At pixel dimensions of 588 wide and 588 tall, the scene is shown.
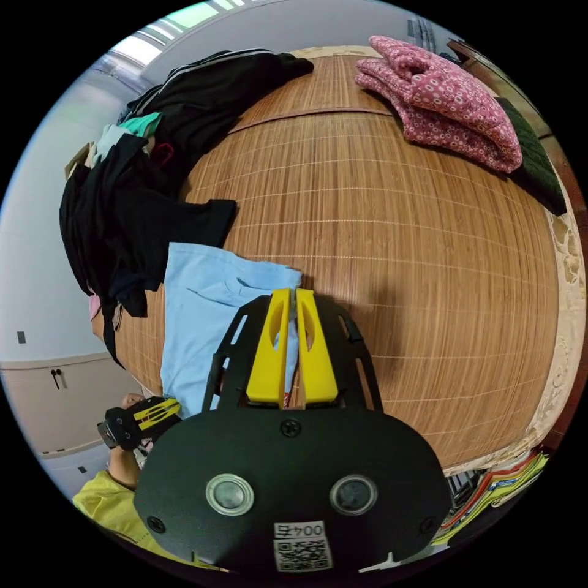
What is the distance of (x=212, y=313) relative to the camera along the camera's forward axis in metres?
0.30

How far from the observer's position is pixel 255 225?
1.005 feet

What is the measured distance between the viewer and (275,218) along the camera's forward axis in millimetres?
296

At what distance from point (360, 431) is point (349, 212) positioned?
293 mm

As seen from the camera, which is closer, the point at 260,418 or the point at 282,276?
the point at 260,418

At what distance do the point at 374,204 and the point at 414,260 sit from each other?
4.46 inches

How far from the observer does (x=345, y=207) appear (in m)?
0.26

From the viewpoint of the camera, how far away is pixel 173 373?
0.34 m

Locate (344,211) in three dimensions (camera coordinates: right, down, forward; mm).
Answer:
(84, -147, 260)

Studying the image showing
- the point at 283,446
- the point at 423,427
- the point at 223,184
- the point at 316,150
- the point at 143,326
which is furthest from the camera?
the point at 143,326

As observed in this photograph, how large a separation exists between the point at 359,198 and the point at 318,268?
14.5 cm

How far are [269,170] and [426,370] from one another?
47.9 centimetres

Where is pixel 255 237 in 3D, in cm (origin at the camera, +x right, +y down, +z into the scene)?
(-7.4, -11.4, 30.5)

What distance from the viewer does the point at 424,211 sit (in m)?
0.22

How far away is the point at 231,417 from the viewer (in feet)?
0.15

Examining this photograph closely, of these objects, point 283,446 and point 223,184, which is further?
point 223,184

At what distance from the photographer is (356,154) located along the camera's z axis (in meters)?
0.25

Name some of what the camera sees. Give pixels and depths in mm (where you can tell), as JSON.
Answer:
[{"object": "shirt", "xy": [207, 306], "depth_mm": 307}, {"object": "folded pink garment", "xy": [441, 105]}, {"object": "table", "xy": [429, 258], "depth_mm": 220}]
